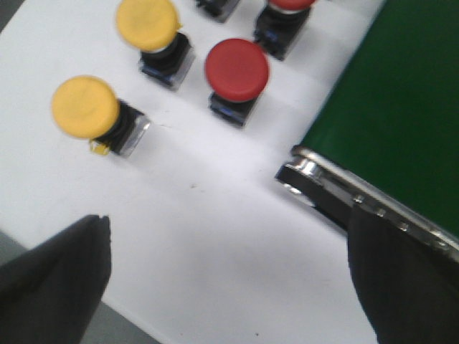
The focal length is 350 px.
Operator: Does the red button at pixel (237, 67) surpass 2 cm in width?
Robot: Yes
